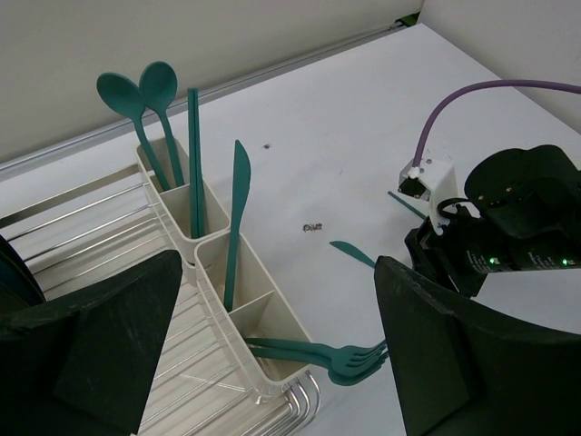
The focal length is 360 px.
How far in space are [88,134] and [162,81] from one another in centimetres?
34.9

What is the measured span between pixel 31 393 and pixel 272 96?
0.65 metres

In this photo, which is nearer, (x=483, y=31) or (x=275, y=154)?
(x=275, y=154)

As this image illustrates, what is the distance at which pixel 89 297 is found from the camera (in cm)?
9.3

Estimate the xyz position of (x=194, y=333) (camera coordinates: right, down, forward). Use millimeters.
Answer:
(-111, 130, 411)

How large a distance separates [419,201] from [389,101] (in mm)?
231

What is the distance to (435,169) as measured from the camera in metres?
0.36

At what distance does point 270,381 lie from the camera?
23.8 cm

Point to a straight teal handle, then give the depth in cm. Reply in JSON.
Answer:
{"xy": [194, 154], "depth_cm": 32.0}

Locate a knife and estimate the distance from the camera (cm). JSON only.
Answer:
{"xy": [239, 218], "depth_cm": 29.6}

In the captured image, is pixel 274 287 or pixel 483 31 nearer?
pixel 274 287

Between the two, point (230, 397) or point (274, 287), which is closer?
point (274, 287)

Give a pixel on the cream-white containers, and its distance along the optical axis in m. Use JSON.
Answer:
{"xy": [218, 263], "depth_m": 0.322}

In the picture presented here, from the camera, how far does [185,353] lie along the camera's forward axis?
39.9cm

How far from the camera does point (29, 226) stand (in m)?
0.49

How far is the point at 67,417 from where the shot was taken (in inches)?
3.07

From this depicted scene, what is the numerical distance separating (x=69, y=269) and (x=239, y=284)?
9.77 inches

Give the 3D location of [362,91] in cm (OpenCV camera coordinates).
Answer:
(13.9, -25.1, 68.7)

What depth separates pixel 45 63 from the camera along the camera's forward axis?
19.45 inches

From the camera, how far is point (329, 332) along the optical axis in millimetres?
441
